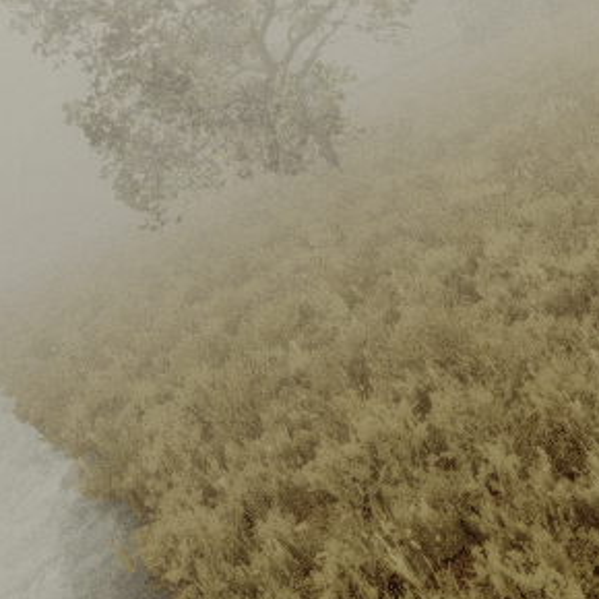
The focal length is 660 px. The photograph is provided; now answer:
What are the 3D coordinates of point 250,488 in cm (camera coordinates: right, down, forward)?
(-45, 149, 590)

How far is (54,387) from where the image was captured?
455 inches

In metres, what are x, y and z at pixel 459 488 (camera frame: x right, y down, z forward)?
(0.99, 1.17, 4.94)

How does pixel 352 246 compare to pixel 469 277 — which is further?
pixel 352 246

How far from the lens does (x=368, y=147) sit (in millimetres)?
18219

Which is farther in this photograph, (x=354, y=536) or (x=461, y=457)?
(x=461, y=457)

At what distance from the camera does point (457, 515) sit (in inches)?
190

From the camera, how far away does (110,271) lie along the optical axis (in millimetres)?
23628

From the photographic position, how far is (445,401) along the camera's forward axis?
5.52 meters

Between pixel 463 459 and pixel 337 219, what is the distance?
27.1 ft

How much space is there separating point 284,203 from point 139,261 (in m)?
6.40

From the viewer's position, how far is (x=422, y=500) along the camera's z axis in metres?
4.67

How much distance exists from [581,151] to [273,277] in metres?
4.95

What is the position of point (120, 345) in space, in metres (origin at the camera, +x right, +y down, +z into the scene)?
(-3.34, 0.81, 12.27)

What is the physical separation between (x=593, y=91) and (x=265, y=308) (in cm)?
734

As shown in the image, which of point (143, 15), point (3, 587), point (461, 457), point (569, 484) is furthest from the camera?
point (143, 15)

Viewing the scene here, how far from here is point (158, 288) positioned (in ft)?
47.8

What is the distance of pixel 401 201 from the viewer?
12.1m

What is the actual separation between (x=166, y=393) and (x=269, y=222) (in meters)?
7.86

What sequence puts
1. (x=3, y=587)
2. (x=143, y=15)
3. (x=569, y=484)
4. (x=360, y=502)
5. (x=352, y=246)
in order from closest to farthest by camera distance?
(x=569, y=484), (x=360, y=502), (x=3, y=587), (x=352, y=246), (x=143, y=15)

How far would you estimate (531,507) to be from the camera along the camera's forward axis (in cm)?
440

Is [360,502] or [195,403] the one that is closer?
[360,502]
